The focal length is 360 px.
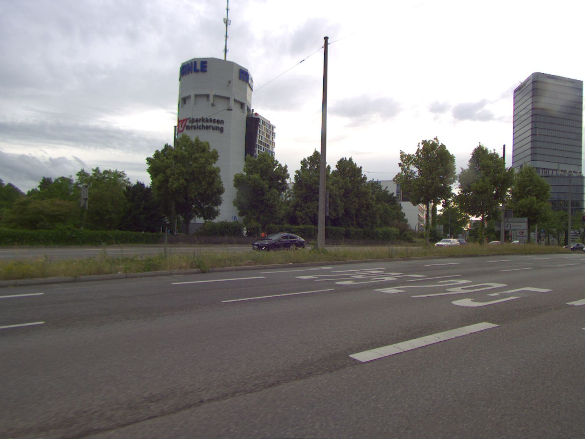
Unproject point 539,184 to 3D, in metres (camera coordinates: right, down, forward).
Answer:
(29.47, -3.98, 42.78)

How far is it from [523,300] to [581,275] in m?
6.72

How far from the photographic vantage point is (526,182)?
43.2m

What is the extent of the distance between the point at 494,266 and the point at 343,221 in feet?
133

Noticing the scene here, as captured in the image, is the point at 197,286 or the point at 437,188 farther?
the point at 437,188

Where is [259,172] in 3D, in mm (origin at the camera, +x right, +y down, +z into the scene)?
(-4109, -5585, 44441)

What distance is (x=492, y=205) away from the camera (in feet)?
112

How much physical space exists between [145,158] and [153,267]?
87.8ft

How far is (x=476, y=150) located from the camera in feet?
114

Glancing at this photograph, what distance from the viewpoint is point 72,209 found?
30538 millimetres

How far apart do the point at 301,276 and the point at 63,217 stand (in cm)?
2598

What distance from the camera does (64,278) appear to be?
10.6 metres

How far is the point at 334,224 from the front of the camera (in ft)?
204

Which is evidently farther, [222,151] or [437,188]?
[222,151]

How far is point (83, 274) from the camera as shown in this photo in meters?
11.3

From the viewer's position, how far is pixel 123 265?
39.9ft

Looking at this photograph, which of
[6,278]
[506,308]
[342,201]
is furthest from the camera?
[342,201]

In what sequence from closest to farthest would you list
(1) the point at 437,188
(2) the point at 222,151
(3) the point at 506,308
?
(3) the point at 506,308, (1) the point at 437,188, (2) the point at 222,151

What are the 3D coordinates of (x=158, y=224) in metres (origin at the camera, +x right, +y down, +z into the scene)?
(-12.80, 0.46, 34.55)

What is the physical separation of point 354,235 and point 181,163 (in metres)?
29.2

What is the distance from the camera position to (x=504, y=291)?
871 centimetres

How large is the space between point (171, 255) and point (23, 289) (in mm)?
5959
